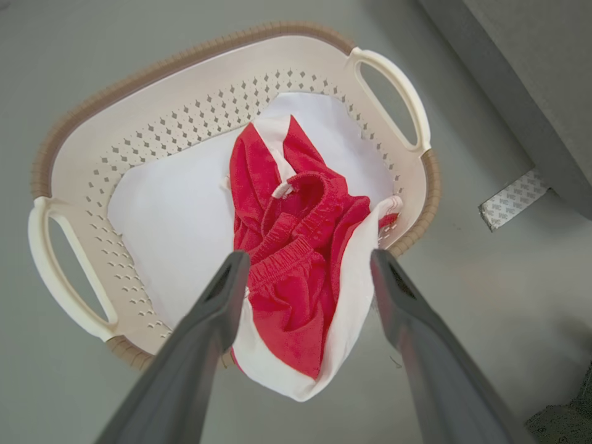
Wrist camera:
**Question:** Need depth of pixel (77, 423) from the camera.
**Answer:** 31.9 centimeters

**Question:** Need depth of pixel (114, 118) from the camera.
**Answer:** 26.8 centimeters

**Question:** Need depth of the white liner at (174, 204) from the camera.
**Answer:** 33.3 centimeters

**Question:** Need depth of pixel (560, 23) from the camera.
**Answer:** 29.0 centimeters

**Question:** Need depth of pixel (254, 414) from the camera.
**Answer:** 34.3 centimeters

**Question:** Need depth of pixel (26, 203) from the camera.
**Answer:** 37.2 centimeters

